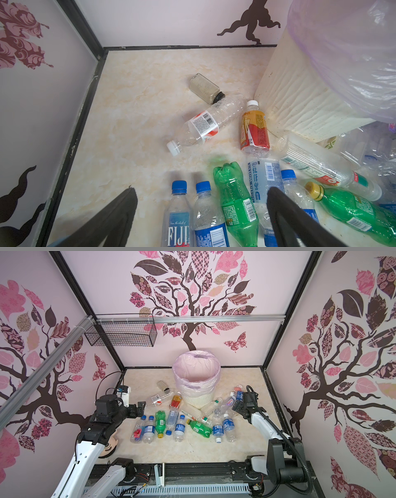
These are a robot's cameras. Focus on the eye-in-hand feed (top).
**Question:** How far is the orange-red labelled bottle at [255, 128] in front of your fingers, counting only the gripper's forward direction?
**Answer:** 213mm

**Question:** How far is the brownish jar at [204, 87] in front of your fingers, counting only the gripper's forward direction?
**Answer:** 324mm

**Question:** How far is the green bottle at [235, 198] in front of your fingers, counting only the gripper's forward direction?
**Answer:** 100mm

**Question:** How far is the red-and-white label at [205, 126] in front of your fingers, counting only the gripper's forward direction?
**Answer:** 209mm

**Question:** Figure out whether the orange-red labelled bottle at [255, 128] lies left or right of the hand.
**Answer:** right

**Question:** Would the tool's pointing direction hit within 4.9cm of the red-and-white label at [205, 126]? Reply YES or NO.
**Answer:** NO

